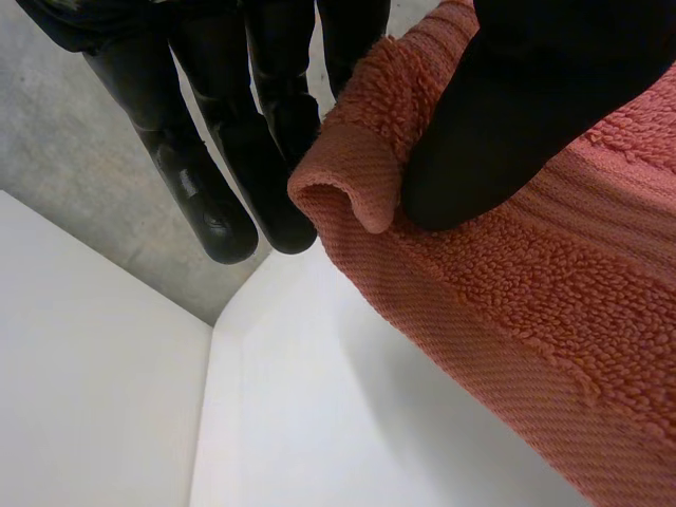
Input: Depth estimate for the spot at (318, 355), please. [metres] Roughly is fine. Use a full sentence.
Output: The range from the camera to the spot at (318, 355) is 0.29 metres.
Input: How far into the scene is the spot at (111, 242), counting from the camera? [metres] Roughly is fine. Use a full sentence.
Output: The camera sees the spot at (111, 242) at a depth of 0.54 metres.
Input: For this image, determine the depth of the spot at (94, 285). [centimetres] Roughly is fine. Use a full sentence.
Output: In this image, the depth of the spot at (94, 285) is roughly 46 centimetres.
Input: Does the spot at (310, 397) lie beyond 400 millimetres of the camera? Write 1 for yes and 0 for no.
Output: 0
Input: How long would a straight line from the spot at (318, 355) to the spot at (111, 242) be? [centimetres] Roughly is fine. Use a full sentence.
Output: The real-world distance between the spot at (318, 355) and the spot at (111, 242) is approximately 39 centimetres.
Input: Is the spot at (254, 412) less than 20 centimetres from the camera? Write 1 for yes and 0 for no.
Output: 0
